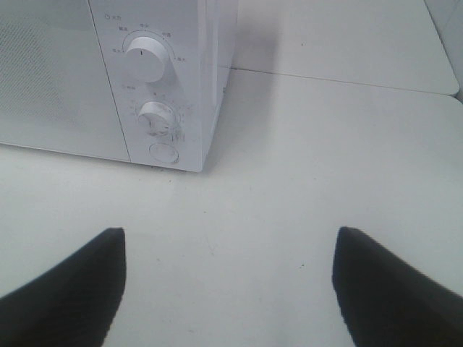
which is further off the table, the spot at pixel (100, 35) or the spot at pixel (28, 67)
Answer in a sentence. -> Of the spot at pixel (100, 35) and the spot at pixel (28, 67), the spot at pixel (100, 35) is higher.
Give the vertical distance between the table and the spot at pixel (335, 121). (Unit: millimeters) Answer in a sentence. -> The spot at pixel (335, 121) is 0 millimeters above the table.
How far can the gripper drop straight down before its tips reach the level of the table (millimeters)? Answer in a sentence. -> The tool tip's height over the table is 265 millimeters.
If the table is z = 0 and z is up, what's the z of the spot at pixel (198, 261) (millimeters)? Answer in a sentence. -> Relative to the table, the height of the spot at pixel (198, 261) is 0 millimeters.
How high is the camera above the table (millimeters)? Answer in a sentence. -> The lens's height over the table is 378 millimeters.
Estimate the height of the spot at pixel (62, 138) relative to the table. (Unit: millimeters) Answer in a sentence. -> Relative to the table, the height of the spot at pixel (62, 138) is 44 millimeters.
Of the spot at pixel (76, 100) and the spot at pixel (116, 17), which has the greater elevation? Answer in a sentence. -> The one that's higher is the spot at pixel (116, 17).
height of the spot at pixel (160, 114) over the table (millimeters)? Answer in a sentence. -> Measured up from the table, the spot at pixel (160, 114) is at 125 millimeters.
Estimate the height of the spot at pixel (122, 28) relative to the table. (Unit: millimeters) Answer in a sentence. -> Measured up from the table, the spot at pixel (122, 28) is at 206 millimeters.
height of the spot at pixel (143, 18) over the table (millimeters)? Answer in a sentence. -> The spot at pixel (143, 18) is 217 millimeters above the table.
